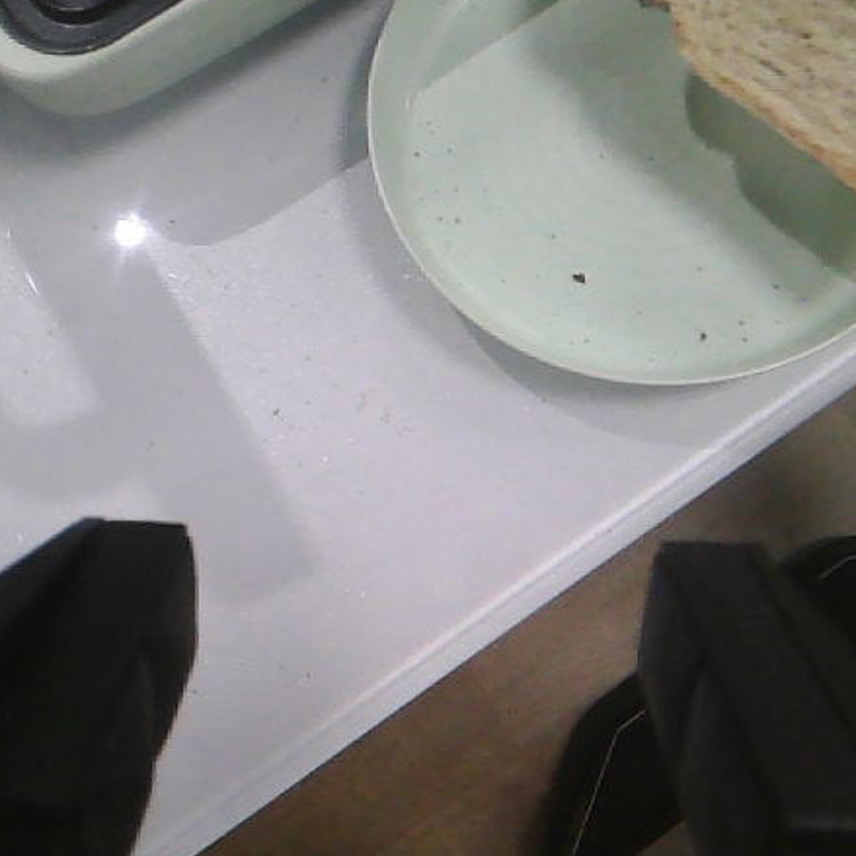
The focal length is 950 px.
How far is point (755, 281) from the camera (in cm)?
30.3
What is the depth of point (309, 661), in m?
0.292
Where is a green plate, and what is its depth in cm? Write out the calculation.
Location: (597, 207)
Opposite edges: (398, 3), (775, 365)
Apparent span = sqrt((775 - 398)**2 + (365 - 3)**2) = 523 px
Real span ~ 17.1 cm
Distance from the camera = focal length * real span / apparent span = 950 * 17.1 / 523 = 31.1 cm
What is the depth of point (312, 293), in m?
0.321
